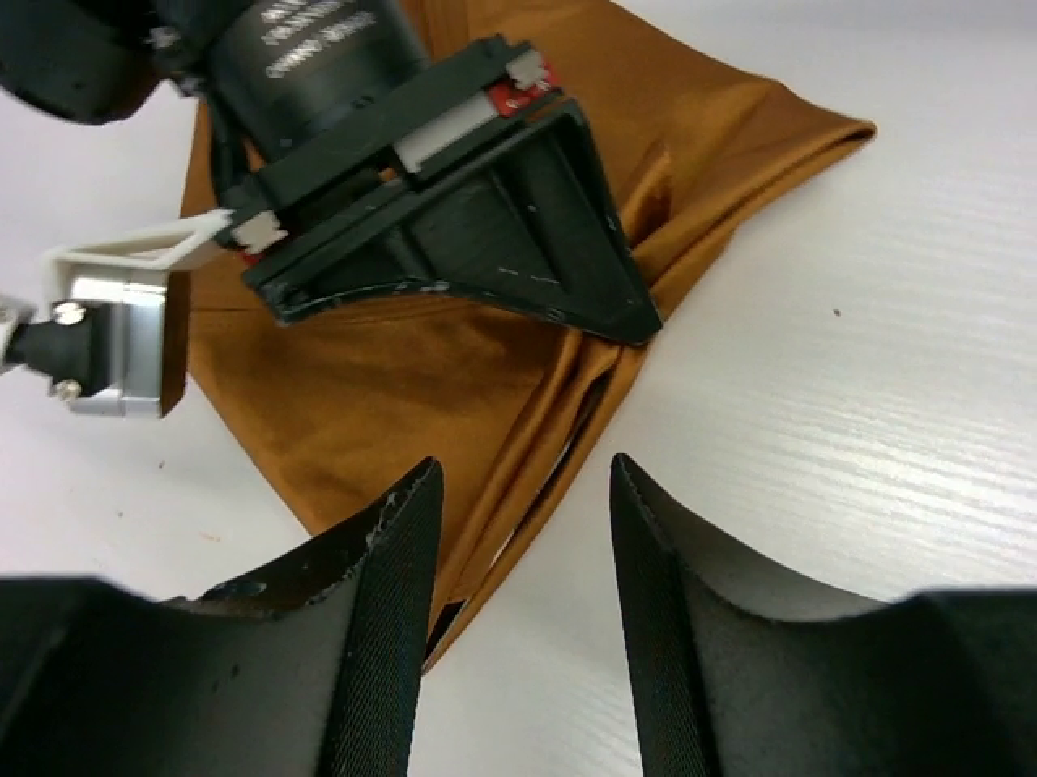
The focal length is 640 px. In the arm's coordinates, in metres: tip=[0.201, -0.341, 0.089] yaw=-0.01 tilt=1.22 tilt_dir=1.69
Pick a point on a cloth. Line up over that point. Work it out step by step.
Cloth: pixel (336, 400)
Going straight down, the gripper lands at: (600, 511)
Offset right in the image ≈ -0.110 m
Offset up in the image ≈ 0.050 m
Image right, in the arm's axes = (cos(yaw), sin(yaw)) = (cos(-0.01), sin(-0.01)) = (1.000, -0.010)
Image up, in the arm's axes = (-sin(yaw), cos(yaw)) = (0.010, 1.000)
Move = offset right × image right + offset up × image up = -0.110 × (1.000, -0.010) + 0.050 × (0.010, 1.000) = (-0.110, 0.051) m
Target = tip + move = (0.201, -0.341) + (-0.110, 0.051) = (0.091, -0.290) m
Distance to move = √((-0.110)² + 0.051²) = 0.121 m
Lined up before moving (within 0.02 m)? 0.121 ≥ 0.02, so no
